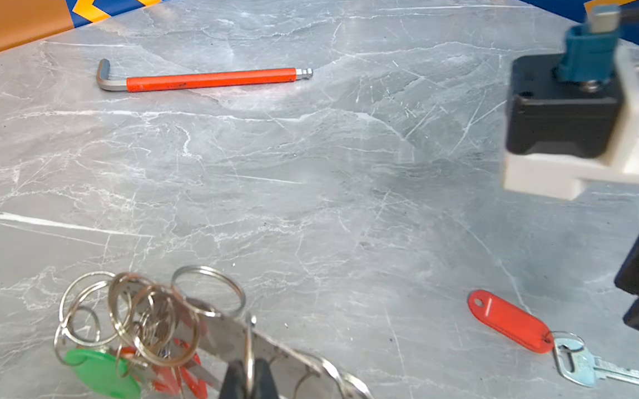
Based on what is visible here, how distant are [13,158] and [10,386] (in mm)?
184

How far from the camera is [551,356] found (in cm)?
26.5

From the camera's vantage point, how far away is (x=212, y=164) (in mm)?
313

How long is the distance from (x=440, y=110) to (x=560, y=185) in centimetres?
25.1

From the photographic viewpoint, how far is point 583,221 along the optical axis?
0.34 metres

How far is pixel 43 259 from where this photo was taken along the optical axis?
236 millimetres

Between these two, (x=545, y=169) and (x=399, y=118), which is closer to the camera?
(x=545, y=169)

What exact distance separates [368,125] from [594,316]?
206mm

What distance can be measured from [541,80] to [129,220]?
259 millimetres

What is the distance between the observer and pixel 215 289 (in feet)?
0.82

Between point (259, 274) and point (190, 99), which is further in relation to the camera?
point (190, 99)

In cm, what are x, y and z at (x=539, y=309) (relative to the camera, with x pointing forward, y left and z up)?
(28.4, -13.8, -6.5)

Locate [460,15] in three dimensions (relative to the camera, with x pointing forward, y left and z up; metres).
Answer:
(0.540, -0.186, 0.238)

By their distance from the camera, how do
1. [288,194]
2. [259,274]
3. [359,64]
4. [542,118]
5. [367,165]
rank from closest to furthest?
[542,118] < [259,274] < [288,194] < [367,165] < [359,64]

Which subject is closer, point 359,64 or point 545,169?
point 545,169

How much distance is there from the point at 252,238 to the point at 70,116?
220 millimetres

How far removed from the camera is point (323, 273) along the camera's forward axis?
0.27m

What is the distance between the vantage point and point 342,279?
27.0 cm

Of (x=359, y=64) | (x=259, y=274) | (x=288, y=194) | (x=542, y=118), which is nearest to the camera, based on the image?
(x=542, y=118)

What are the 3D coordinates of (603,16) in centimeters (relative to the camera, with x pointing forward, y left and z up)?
(14.3, -9.4, 5.9)

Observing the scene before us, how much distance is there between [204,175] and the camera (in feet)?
1.00

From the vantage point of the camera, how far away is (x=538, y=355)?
10.38 inches

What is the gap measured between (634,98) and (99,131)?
35.2 centimetres
